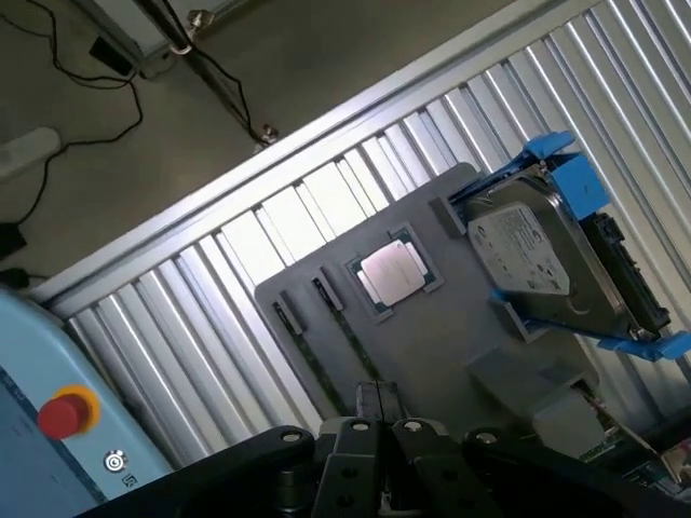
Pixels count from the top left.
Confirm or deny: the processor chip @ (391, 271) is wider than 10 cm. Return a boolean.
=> false
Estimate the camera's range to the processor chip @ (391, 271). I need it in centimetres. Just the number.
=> 33.0
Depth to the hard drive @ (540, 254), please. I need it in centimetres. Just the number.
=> 23.9
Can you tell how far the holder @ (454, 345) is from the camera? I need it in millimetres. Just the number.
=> 344
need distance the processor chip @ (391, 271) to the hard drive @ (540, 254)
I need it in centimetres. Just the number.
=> 11.8
